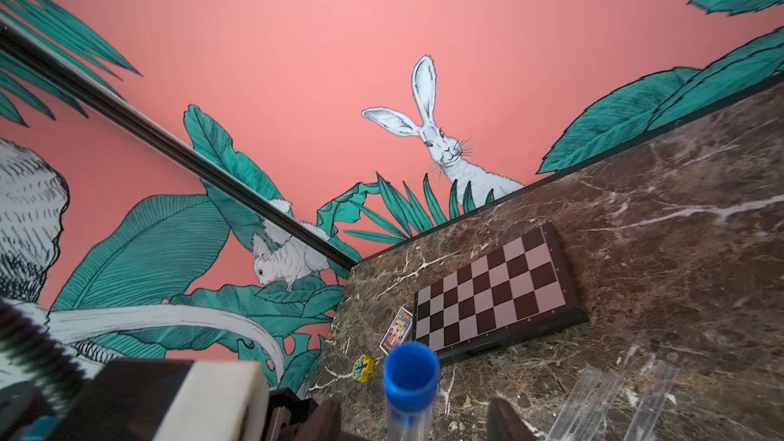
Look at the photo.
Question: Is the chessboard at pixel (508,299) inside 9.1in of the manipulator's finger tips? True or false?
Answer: false

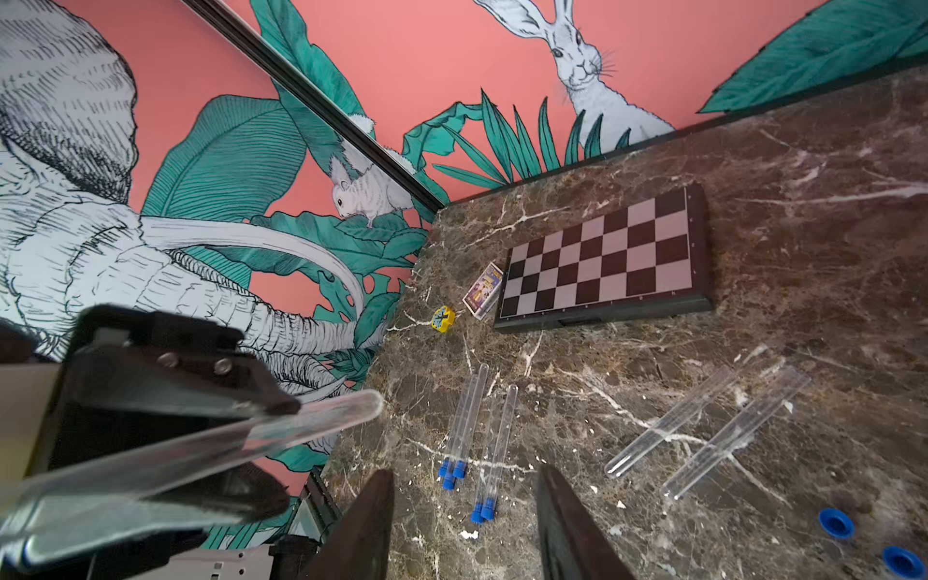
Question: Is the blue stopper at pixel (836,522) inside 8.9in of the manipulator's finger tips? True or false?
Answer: false

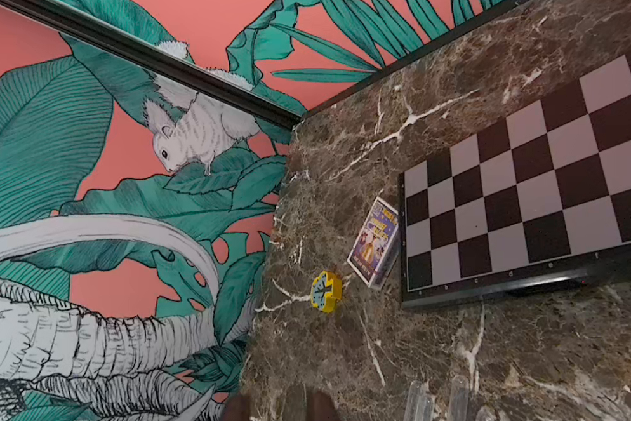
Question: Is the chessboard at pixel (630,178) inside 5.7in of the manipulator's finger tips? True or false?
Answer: false

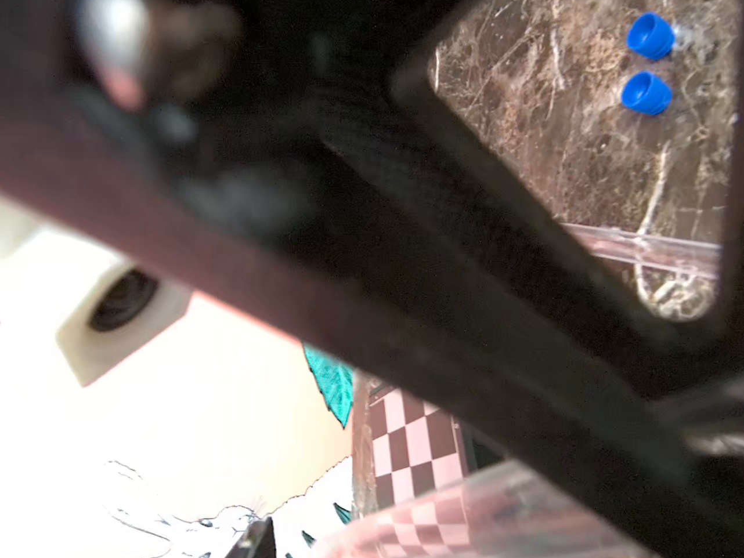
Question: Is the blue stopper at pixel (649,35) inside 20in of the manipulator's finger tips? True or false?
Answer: true

